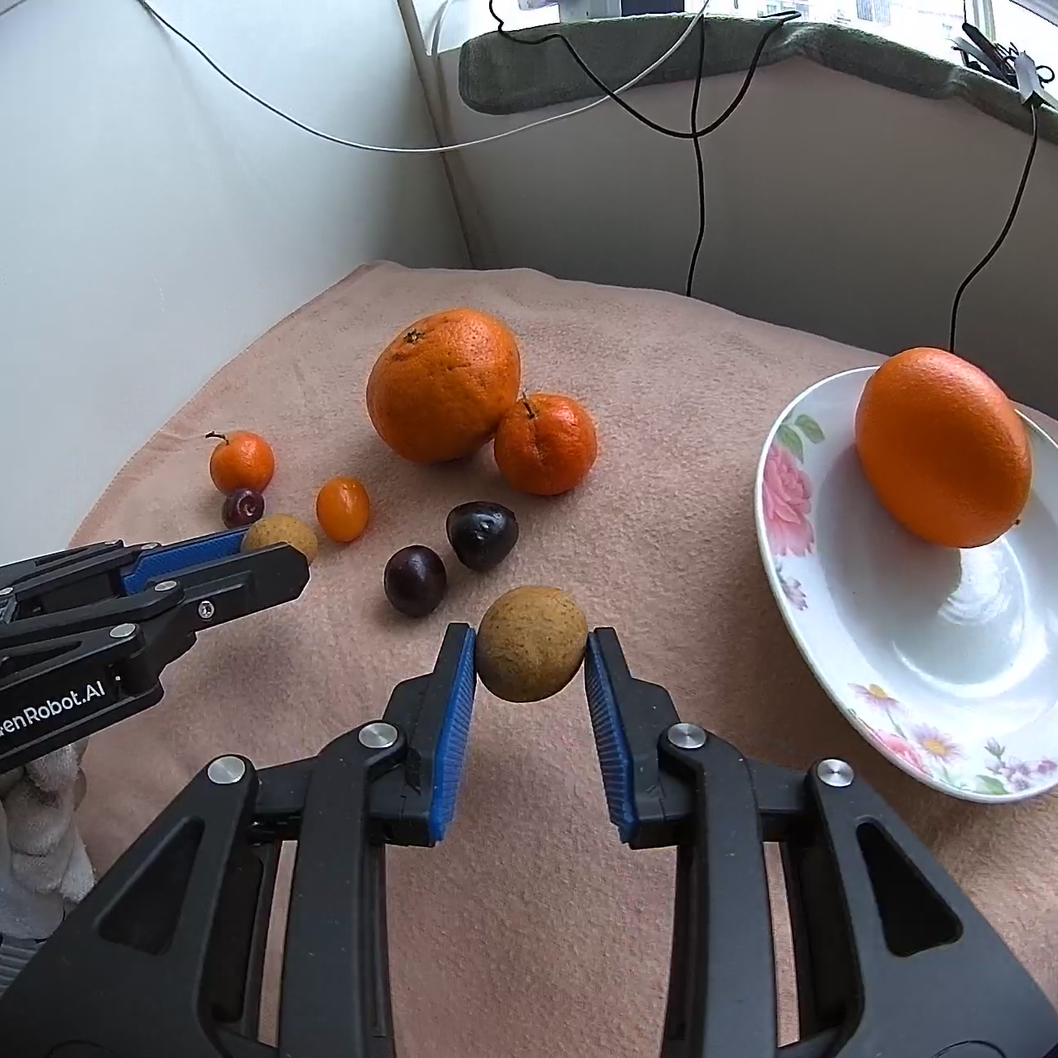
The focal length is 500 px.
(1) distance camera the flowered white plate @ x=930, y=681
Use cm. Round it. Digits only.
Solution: 12
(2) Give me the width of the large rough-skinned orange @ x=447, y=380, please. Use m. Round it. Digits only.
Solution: 0.07
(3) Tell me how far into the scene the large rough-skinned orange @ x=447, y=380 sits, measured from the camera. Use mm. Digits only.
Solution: 187
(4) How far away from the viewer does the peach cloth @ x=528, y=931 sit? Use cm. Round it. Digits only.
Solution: 10
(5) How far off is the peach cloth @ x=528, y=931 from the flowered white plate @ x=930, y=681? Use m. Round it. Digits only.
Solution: 0.15
